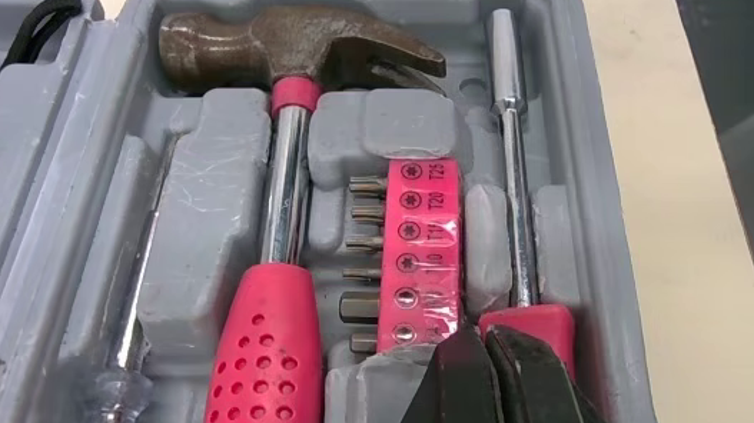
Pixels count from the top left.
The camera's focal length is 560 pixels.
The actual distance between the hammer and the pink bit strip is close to 3.6 cm.
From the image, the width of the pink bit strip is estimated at 1.6 cm.
